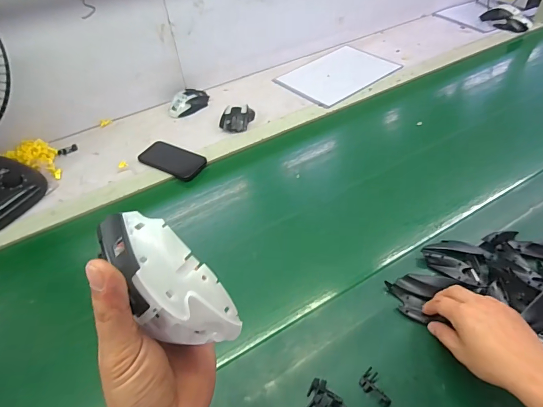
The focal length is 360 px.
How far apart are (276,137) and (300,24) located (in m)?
0.40

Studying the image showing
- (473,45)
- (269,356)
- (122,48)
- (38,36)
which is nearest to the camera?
(269,356)

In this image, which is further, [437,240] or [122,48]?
[122,48]

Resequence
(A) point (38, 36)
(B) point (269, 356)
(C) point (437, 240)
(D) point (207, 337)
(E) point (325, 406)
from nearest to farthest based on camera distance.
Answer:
(D) point (207, 337) → (E) point (325, 406) → (B) point (269, 356) → (C) point (437, 240) → (A) point (38, 36)

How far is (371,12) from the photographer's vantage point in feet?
3.55

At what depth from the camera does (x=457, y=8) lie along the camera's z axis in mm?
1214

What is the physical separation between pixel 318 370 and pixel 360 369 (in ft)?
0.18

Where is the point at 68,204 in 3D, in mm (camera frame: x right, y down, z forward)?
(-395, 2, 691)

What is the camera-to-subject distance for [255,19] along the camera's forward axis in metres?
0.94

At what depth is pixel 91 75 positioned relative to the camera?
810 millimetres

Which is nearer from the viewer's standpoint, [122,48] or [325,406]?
[325,406]

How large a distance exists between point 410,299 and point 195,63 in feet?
2.47

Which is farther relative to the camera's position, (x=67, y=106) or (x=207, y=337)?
(x=67, y=106)

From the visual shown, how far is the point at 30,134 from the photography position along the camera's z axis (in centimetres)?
79.6

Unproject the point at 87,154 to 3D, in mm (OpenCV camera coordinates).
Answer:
(-420, -113, 812)

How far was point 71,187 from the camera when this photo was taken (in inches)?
29.07

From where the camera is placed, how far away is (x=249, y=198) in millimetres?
720

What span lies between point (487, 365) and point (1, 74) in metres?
0.82

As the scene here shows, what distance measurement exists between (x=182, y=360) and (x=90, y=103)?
0.78 meters

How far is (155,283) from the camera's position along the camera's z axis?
0.22m

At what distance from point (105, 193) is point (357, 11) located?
34.55 inches

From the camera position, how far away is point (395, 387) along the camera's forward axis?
46.0 centimetres

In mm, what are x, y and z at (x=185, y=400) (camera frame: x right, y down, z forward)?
(-61, 138, 249)
